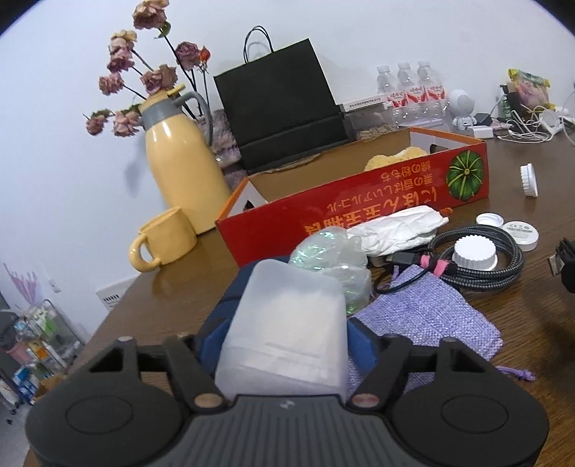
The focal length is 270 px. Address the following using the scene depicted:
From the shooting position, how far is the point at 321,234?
0.628ft

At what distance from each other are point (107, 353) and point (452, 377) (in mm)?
115

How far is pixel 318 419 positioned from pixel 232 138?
66.1 centimetres

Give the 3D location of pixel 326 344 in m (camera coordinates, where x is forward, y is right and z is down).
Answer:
(0.123, 0.018, 0.041)

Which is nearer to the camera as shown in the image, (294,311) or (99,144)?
(294,311)

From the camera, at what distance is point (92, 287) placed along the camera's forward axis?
1.05 meters

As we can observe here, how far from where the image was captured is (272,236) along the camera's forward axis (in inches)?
11.21

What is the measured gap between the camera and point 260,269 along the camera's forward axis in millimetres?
158

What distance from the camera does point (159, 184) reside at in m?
0.49

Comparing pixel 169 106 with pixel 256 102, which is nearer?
pixel 169 106

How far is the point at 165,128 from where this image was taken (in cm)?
44.2

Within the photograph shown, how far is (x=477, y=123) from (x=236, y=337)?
811mm

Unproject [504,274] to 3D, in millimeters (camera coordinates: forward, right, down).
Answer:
(141, 151, 10)

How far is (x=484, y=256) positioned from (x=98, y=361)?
23.9 centimetres

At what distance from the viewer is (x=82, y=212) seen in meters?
0.84

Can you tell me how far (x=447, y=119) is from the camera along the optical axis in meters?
0.56

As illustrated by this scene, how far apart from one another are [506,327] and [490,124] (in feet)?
2.42

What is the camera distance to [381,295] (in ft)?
0.60

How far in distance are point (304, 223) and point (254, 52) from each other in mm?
601

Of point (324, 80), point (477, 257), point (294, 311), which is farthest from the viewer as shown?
point (324, 80)

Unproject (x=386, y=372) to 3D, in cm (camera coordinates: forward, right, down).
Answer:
(7.2, 3.0, 3.4)

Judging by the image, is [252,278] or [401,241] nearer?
[252,278]

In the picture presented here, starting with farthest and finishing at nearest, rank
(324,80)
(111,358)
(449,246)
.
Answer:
(324,80)
(449,246)
(111,358)
